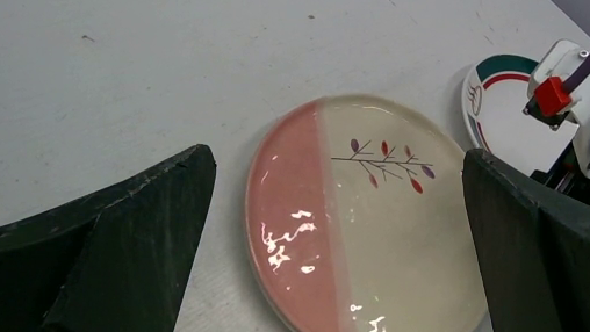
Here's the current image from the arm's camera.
<question>In the approach direction, what's the distance between the fingertips and the pink plate near (x=361, y=253)? I need it in cm.</question>
<answer>4.4 cm ahead.</answer>
<question>Quick one: lateral offset from the jaws to the pink plate near (x=361, y=253)? I need it in cm.</question>
<answer>That's 1.2 cm to the right.</answer>
